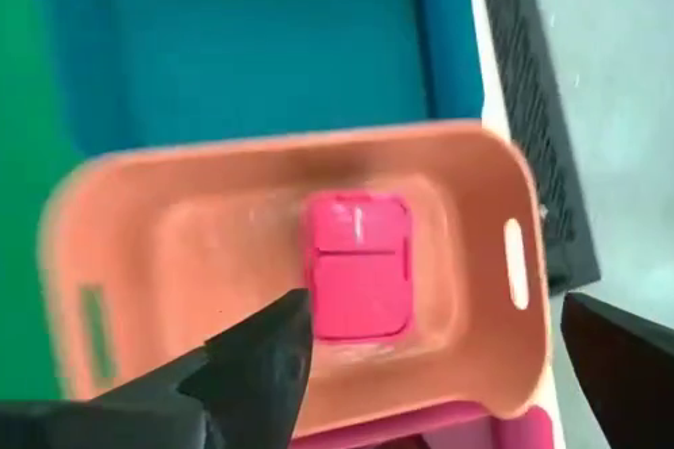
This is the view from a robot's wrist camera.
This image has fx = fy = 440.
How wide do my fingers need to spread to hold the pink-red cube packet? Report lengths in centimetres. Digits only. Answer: 4.4
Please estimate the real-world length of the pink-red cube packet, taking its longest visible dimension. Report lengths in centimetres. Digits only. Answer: 6.4
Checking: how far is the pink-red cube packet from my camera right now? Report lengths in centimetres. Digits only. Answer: 18.5
